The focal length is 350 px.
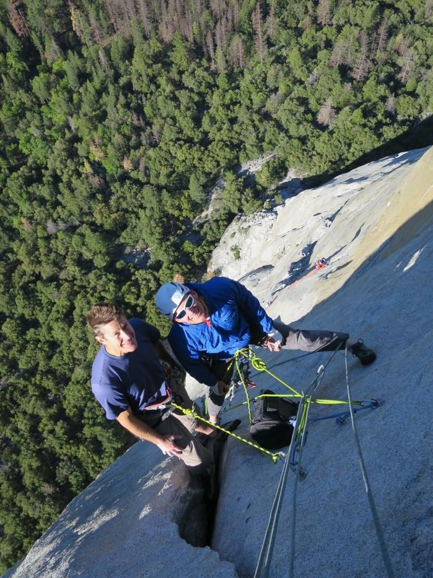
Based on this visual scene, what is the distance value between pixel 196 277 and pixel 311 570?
140 ft

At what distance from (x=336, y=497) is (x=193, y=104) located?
194 ft

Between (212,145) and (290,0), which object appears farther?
(290,0)

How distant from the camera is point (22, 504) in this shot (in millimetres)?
31016

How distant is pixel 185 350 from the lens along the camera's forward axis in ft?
16.6

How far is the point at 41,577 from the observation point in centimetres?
475

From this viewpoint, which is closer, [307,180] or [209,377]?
[209,377]

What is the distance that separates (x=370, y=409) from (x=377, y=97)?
54.4 metres

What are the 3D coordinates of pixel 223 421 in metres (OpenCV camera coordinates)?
(0.14, 2.72, 7.14)

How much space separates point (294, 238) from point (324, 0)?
178 ft

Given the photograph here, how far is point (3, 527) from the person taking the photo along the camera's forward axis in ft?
100

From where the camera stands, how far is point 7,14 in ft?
229

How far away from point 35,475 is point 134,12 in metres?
75.7

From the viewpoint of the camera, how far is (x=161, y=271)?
45344 mm

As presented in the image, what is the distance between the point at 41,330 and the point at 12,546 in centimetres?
2372

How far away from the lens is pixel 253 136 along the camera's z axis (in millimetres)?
48781

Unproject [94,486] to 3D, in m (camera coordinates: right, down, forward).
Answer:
(-2.94, 4.76, 8.36)

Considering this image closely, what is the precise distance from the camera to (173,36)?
61.0m

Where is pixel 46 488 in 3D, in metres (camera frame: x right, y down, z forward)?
(-15.46, 18.20, 31.66)

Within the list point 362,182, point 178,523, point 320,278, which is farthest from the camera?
point 362,182

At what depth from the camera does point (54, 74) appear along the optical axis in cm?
6481

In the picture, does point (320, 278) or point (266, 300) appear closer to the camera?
point (320, 278)

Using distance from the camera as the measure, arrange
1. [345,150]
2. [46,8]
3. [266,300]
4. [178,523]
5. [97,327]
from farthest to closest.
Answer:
[46,8], [345,150], [266,300], [178,523], [97,327]
